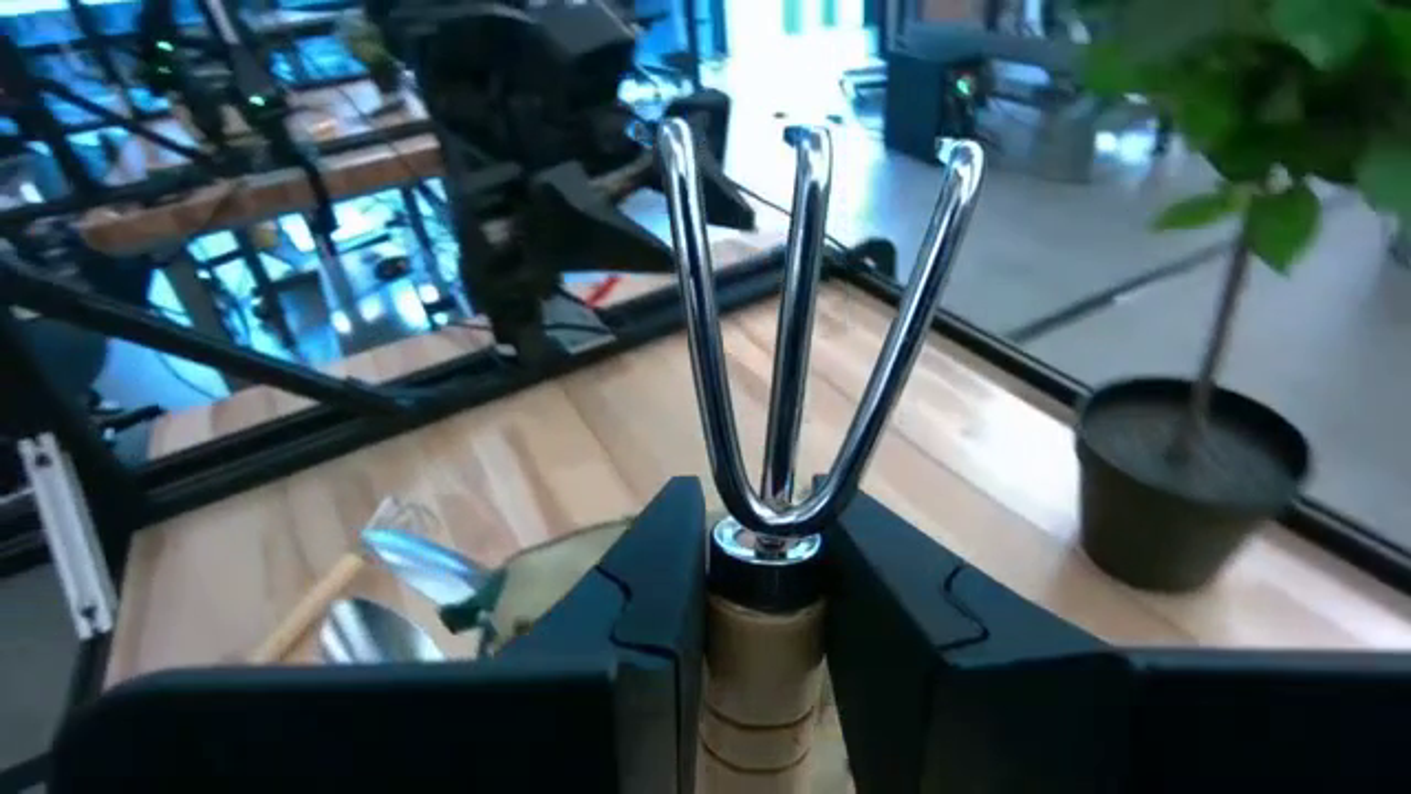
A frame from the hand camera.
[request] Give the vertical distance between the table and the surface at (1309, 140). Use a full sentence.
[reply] Relative to the table, the height of the surface at (1309, 140) is 29.7 cm.
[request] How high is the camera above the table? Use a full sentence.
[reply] The camera is 38.9 cm above the table.
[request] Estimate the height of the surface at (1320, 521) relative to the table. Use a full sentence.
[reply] Measured up from the table, the surface at (1320, 521) is at 1.7 cm.
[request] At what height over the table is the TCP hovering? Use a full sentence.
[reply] The fingertips are 31.0 cm off the table.
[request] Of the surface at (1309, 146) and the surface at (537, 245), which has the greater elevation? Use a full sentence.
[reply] The one that's higher is the surface at (1309, 146).
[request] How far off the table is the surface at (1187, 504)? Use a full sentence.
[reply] The surface at (1187, 504) is 9.4 cm above the table.
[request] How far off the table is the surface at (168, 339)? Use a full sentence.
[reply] Relative to the table, the height of the surface at (168, 339) is 14.8 cm.
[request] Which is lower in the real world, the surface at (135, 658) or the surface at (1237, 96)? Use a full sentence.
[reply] Of the surface at (135, 658) and the surface at (1237, 96), the surface at (135, 658) is lower.
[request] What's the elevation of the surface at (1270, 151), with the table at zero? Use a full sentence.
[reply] Measured up from the table, the surface at (1270, 151) is at 29.1 cm.
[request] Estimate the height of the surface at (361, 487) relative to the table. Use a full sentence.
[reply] Measured up from the table, the surface at (361, 487) is at 0.0 cm.
